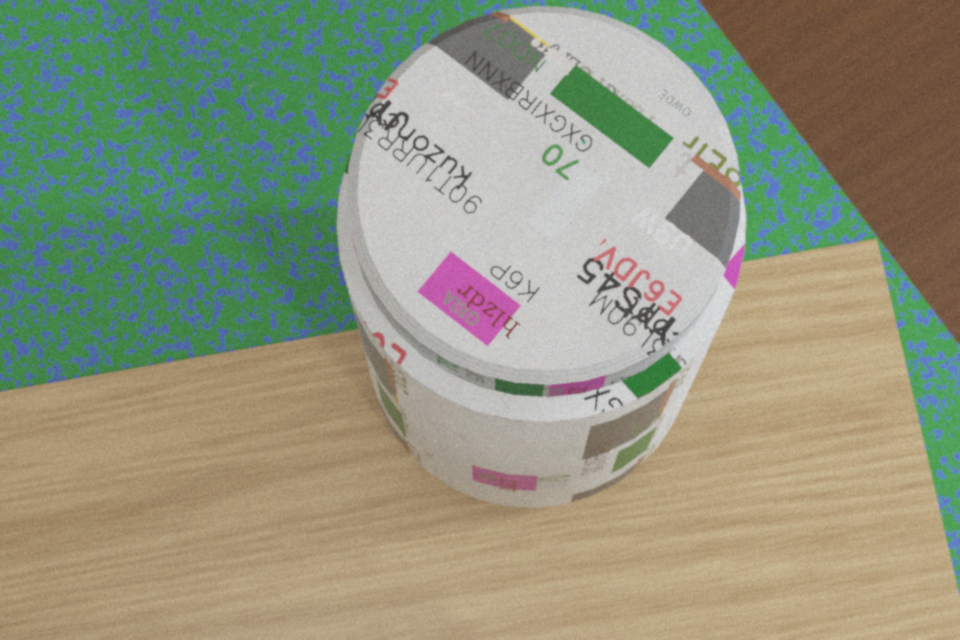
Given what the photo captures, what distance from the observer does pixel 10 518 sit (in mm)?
472

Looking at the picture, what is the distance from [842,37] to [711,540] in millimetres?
978

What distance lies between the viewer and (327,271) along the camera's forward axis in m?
0.486

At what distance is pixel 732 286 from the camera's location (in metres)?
0.370

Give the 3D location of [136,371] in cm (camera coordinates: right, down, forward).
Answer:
(-7.9, 1.2, 48.0)

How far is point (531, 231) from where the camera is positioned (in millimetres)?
352

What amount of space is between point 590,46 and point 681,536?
0.488ft

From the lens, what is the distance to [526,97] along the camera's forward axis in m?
0.358

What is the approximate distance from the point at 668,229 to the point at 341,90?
0.536 feet

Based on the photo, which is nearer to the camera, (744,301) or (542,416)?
(542,416)

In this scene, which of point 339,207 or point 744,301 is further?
point 744,301

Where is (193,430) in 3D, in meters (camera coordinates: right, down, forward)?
(-0.066, 0.025, 0.476)

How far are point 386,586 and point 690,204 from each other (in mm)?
151

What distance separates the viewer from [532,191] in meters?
0.354

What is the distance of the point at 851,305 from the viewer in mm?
483

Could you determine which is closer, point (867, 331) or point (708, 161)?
point (708, 161)

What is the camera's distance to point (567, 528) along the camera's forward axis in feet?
1.545
